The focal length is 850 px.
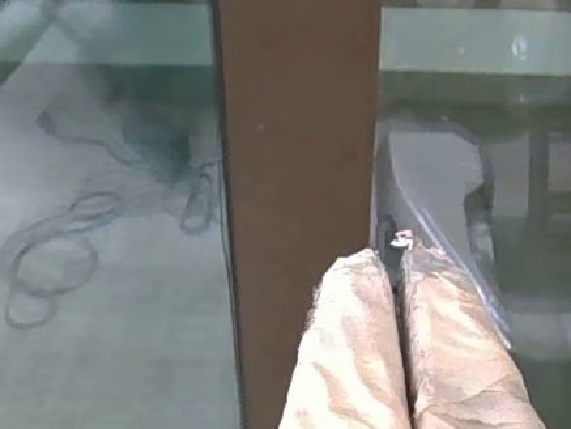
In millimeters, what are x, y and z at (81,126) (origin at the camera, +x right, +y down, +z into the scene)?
(-123, -52, 530)

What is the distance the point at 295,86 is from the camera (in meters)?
0.46

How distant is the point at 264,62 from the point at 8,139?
0.605 ft

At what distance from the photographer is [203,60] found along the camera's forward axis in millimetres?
498

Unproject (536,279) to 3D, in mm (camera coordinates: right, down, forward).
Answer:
(180, 47, 601)

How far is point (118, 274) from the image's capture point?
0.60m

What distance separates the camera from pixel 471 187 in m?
0.56

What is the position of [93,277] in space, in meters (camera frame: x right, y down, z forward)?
(-0.136, 0.046, 0.605)

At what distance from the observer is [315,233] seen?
521 millimetres

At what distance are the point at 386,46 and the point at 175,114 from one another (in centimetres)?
13.0

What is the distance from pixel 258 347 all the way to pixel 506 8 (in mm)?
269

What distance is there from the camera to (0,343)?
2.138 ft

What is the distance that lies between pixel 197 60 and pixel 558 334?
1.111ft

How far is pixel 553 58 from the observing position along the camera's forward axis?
0.50m

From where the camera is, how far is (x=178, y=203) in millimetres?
559

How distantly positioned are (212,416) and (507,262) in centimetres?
27.2

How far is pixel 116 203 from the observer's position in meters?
0.56

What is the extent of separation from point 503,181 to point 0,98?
31.7 cm
